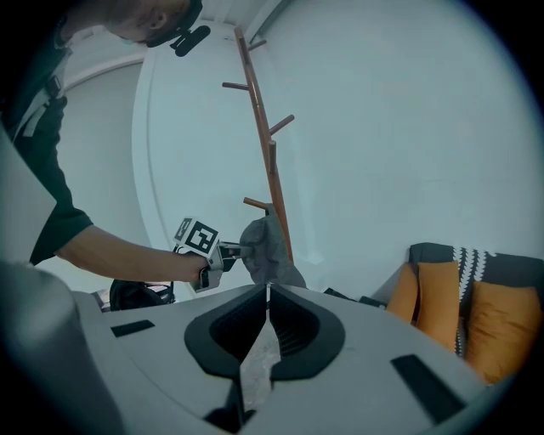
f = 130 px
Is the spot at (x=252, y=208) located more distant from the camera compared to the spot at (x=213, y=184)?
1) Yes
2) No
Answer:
1
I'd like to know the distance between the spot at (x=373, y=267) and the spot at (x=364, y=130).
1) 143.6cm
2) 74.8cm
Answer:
2
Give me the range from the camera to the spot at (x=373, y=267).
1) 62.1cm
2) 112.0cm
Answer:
1
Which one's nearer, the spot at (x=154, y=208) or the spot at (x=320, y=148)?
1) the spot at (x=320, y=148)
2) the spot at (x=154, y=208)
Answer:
2
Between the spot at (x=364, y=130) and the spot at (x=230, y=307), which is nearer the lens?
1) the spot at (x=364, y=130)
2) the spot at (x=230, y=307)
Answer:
2
